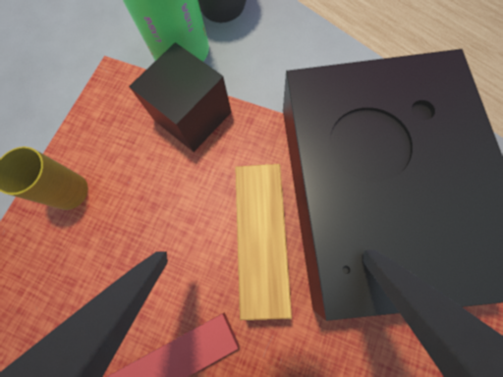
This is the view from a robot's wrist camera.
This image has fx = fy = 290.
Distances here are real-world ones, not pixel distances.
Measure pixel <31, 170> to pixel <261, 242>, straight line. 0.182 m.
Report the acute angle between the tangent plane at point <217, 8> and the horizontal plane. 75°.
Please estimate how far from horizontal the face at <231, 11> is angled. 73°.
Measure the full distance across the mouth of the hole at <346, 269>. 0.005 m.
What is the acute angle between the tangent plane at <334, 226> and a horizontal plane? 0°.
